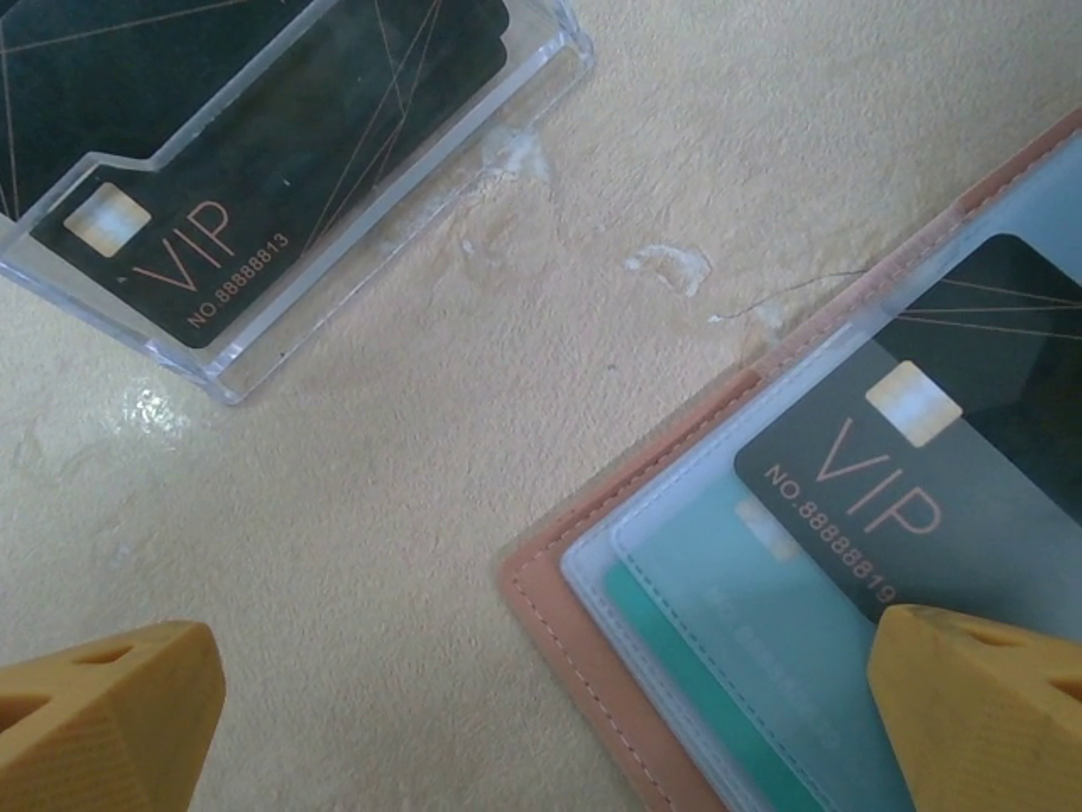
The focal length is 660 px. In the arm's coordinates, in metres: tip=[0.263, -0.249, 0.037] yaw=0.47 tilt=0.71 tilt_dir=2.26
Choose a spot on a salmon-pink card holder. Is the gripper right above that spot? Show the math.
Salmon-pink card holder: at (567, 618)
Going straight down, the gripper lands at: (562, 628)
Error right in the image ≈ 0.001 m
Error up in the image ≈ 0.002 m
Image right, in the arm's axes = (cos(yaw), sin(yaw)) = (cos(0.47), sin(0.47)) = (0.892, 0.453)
Image up, in the arm's axes = (-sin(yaw), cos(yaw)) = (-0.453, 0.892)
Move = error right × image right + error up × image up = 0.001 × (0.892, 0.453) + 0.002 × (-0.453, 0.892) = (0.000, 0.002) m
Target = tip + move = (0.263, -0.249) + (0.000, 0.002) = (0.263, -0.247) m
Distance to move = √(0.000² + 0.002²) = 0.002 m
Lined up (within 0.02 m)? 0.002 < 0.02, so yes
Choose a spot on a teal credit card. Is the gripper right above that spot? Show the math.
Teal credit card: at (710, 701)
Going straight down, the gripper lands at: (562, 628)
Error right in the image ≈ 0.025 m
Error up in the image ≈ -0.009 m
Image right, in the arm's axes = (cos(yaw), sin(yaw)) = (cos(0.47), sin(0.47)) = (0.892, 0.453)
Image up, in the arm's axes = (-sin(yaw), cos(yaw)) = (-0.453, 0.892)
Move = error right × image right + error up × image up = 0.025 × (0.892, 0.453) + (-0.009) × (-0.453, 0.892) = (0.026, 0.003) m
Target = tip + move = (0.263, -0.249) + (0.026, 0.003) = (0.289, -0.246) m
Distance to move = √(0.026² + 0.003²) = 0.026 m
Lined up (within 0.02 m)? 0.026 ≥ 0.02, so no
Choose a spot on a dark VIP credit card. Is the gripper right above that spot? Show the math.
Dark VIP credit card: at (947, 457)
Going straight down, the gripper lands at: (562, 628)
Error right in the image ≈ 0.060 m
Error up in the image ≈ 0.026 m
Image right, in the arm's axes = (cos(yaw), sin(yaw)) = (cos(0.47), sin(0.47)) = (0.892, 0.453)
Image up, in the arm's axes = (-sin(yaw), cos(yaw)) = (-0.453, 0.892)
Move = error right × image right + error up × image up = 0.060 × (0.892, 0.453) + 0.026 × (-0.453, 0.892) = (0.042, 0.050) m
Target = tip + move = (0.263, -0.249) + (0.042, 0.050) = (0.305, -0.199) m
Distance to move = √(0.042² + 0.050²) = 0.065 m
Lined up (within 0.02 m)? 0.065 ≥ 0.02, so no
